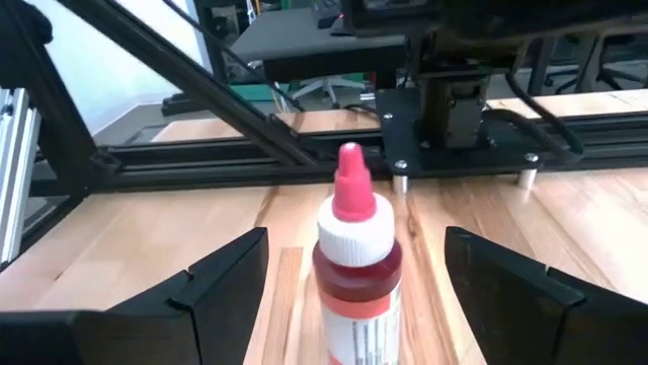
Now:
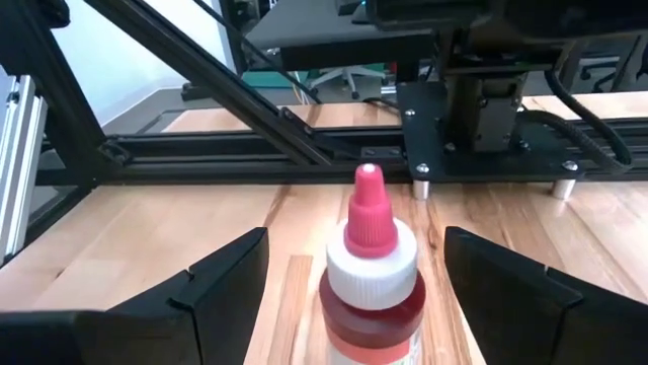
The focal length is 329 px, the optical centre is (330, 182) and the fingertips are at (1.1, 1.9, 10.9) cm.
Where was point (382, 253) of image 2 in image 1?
[364, 217]
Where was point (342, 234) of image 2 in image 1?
[330, 205]
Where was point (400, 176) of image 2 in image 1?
[381, 174]
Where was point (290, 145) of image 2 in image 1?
[277, 148]
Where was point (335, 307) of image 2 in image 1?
[326, 270]
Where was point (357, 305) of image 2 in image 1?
[345, 264]
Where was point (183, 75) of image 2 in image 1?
[176, 86]
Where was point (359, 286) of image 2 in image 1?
[346, 246]
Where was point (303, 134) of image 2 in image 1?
[289, 137]
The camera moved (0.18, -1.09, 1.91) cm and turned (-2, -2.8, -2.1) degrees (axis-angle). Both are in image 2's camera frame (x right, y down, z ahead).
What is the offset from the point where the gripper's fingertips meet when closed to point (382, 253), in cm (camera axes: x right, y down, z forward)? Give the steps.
In image 1: (364, 217)
Lens distortion: small
Without the rotation = (364, 217) rotated by (2, 2.8, 2.1) degrees = (379, 207)
Parallax in y = 207 - 253 = -46 px
Pixels from centre = 207 - 182 = 25 px
Depth = (focal length * move down - pixels from centre * move ahead) / parallax = (329 * (-1.09) - 25 * 1.91) / (-46) = (-358.61 - 47.75) / (-46) = -406.36 / (-46) = 8.8 cm
Right of the camera = (x - centre x) * depth / focal length = (382 - 330) * 8.8 / 329 = 1.4 cm
Down from the camera = (y - centre y) * depth / focal length = (253 - 182) * 8.8 / 329 = 1.9 cm
Offset = (right, down, depth) - fingertips = (1.4, 1.9, 8.8) - (1.1, 1.9, 10.9) = (0.3, 0.0, -2.1) cm
Between the fingers? yes
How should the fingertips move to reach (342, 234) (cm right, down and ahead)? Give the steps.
In image 1: (330, 205)
Lens distortion: small
Without the rotation = (330, 205) rotated by (2, 2.8, 2.1) degrees = (345, 194)
Parallax in y = 194 - 234 = -40 px
Pixels from centre = 194 - 182 = 12 px
Depth = (focal length * move down - pixels from centre * move ahead) / parallax = (329 * (-1.09) - 12 * 1.91) / (-40) = (-358.61 - 22.92) / (-40) = -381.53 / (-40) = 9.5 cm
Right of the camera = (x - centre x) * depth / focal length = (342 - 330) * 9.5 / 329 = 0.3 cm
Down from the camera = (y - centre y) * depth / focal length = (234 - 182) * 9.5 / 329 = 1.5 cm
Offset = (right, down, depth) - fingertips = (0.3, 1.5, 9.5) - (1.1, 1.9, 10.9) = (-0.8, -0.4, -1.4) cm
Between the fingers? yes
